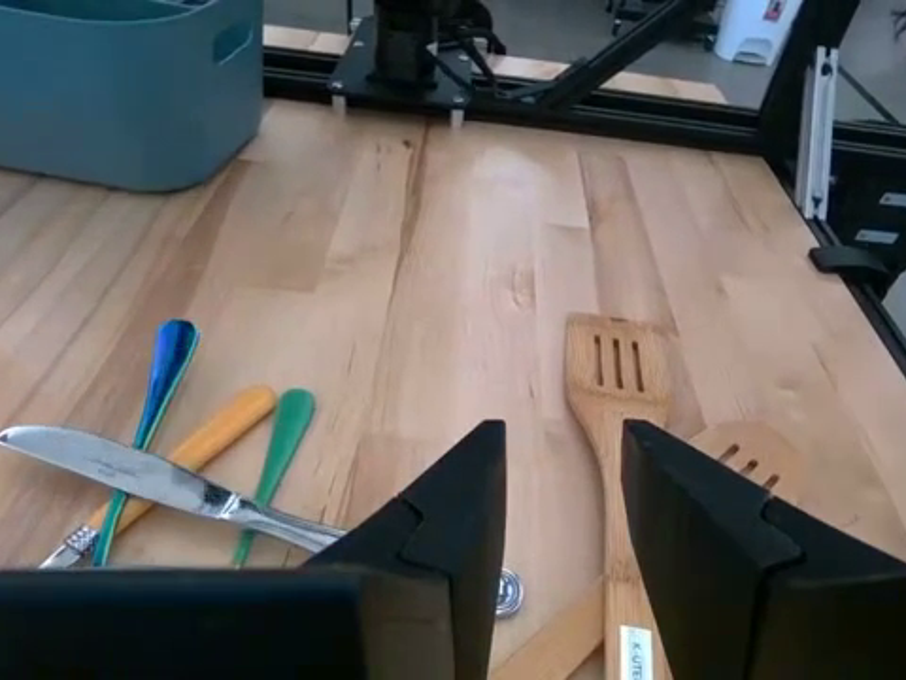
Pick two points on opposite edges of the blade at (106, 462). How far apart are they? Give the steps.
Physical span: about 10.4 cm
Edges: (5, 428), (230, 504)
Apparent span = sqrt((230 - 5)^2 + (504 - 428)^2) = 237 px
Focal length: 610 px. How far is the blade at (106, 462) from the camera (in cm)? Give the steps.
Depth = focal length * physical span / apparent span = 610 * 10.4 / 237 = 26.8 cm
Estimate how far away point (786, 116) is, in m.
0.580
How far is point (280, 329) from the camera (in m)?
0.350
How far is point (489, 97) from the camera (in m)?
0.575
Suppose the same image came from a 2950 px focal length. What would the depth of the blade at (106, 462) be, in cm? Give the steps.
Depth = focal length * physical span / apparent span = 2950 * 10.4 / 237 = 129.5 cm
